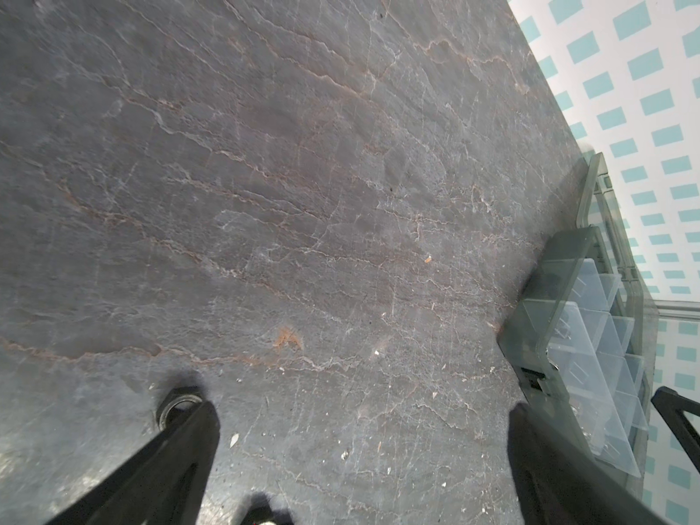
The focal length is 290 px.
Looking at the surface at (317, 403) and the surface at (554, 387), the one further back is the surface at (554, 387).
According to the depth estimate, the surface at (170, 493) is 8 cm from the camera.
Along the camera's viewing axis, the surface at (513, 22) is 36 cm out.
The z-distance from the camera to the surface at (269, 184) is 19 cm.
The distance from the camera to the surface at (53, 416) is 13 cm.
